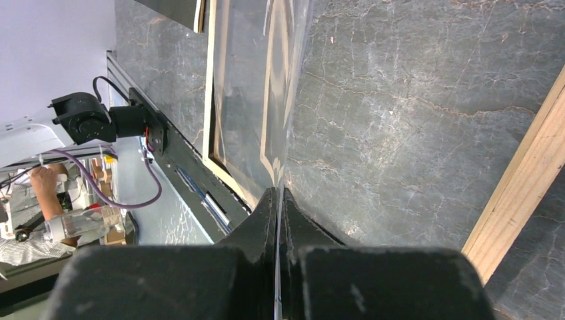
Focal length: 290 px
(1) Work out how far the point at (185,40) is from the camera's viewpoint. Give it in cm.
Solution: That's 42.7 cm.
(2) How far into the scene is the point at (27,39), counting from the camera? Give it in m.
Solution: That's 0.649 m.
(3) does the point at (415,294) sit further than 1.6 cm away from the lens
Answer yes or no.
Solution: yes
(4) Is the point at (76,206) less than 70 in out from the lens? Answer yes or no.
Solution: yes
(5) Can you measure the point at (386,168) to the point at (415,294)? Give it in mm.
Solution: roughly 203 mm
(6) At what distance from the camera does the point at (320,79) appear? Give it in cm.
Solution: 25.4 cm.
